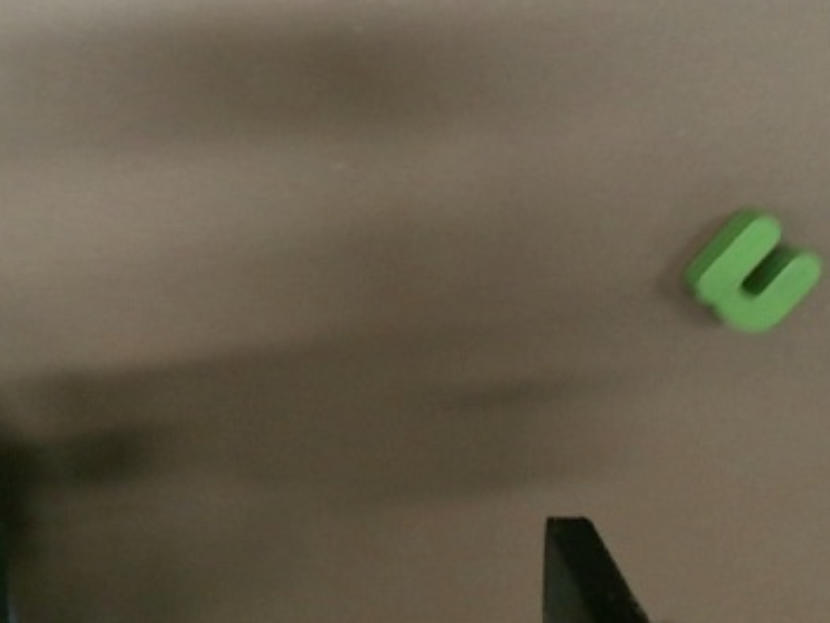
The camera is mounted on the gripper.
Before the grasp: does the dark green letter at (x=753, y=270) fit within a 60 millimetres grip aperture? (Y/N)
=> Y
